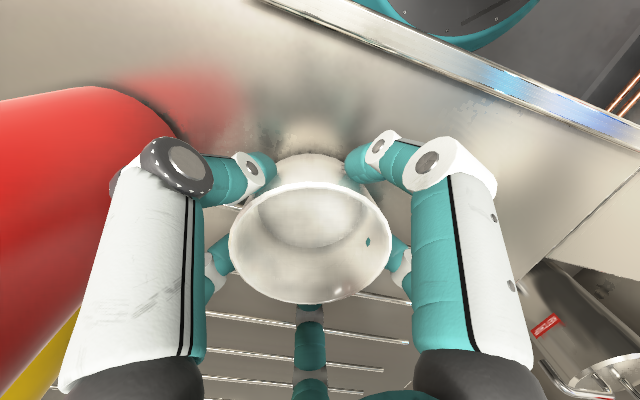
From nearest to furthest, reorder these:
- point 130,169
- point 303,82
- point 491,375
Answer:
point 491,375
point 130,169
point 303,82

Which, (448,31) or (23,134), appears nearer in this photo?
(23,134)

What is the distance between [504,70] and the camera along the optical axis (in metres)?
0.118

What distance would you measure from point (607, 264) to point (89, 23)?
37.2 centimetres

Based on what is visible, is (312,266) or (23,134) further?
(312,266)

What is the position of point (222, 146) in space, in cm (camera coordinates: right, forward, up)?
(-5.4, 14.0, 3.0)

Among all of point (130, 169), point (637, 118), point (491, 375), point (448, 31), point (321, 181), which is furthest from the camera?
point (637, 118)

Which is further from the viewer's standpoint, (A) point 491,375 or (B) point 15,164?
(B) point 15,164

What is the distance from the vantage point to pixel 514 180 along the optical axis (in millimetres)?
159

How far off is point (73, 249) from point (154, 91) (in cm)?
8.6

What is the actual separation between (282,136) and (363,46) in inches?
2.32

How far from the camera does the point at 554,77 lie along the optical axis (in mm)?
953

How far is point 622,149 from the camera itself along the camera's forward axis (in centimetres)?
15.1

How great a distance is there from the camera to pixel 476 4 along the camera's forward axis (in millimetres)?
614

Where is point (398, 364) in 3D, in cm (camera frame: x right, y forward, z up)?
(8.7, 27.8, -18.2)

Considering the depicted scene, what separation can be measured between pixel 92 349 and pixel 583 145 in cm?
22.6

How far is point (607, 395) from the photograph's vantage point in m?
0.369

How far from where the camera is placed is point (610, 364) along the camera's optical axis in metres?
0.386

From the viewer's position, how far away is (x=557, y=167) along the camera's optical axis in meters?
0.156

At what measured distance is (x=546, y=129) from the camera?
142 mm

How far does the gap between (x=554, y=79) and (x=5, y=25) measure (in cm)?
139.0

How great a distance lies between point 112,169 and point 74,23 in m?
0.076

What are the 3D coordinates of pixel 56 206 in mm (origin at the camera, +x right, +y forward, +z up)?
(-73, 69, -2)
